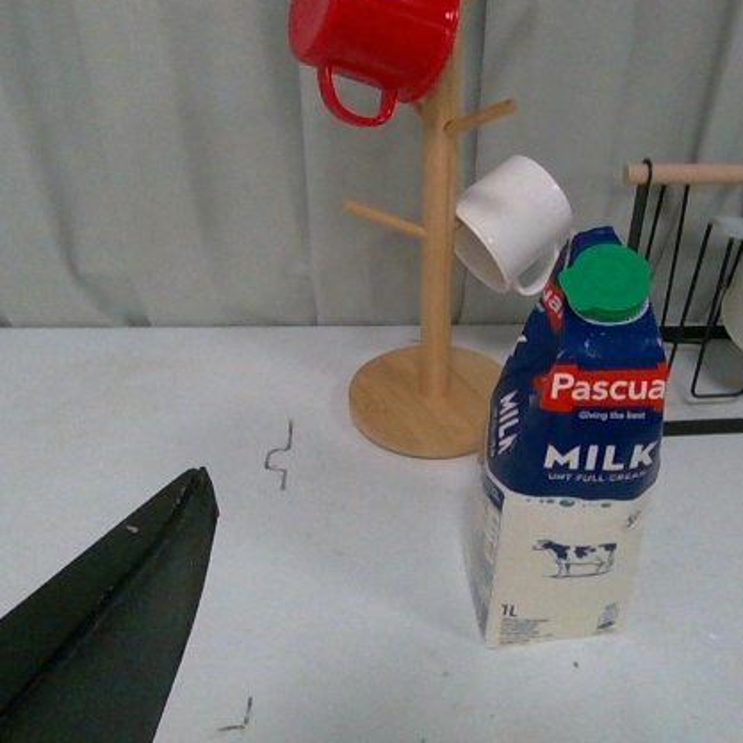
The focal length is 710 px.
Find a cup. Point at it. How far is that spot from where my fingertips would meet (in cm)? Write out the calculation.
Where the fingertips would meet: pixel (490, 476), depth ≈ 10.2 cm
Cup: pixel (375, 13), depth ≈ 34.4 cm
Ahead = object depth − fingertip depth = 34.4 − 10.2 = 24.2 cm
Right of the fingertips ≈ -3.4 cm
Down from the fingertips ≈ -17.4 cm
Straight-line distance = √(ahead² + right² + down²) = √(24.2² + (-3.4)² + (-17.4)²) = 30.0 cm
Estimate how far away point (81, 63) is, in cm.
47.6
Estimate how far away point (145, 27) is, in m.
0.454
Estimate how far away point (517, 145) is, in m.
0.515
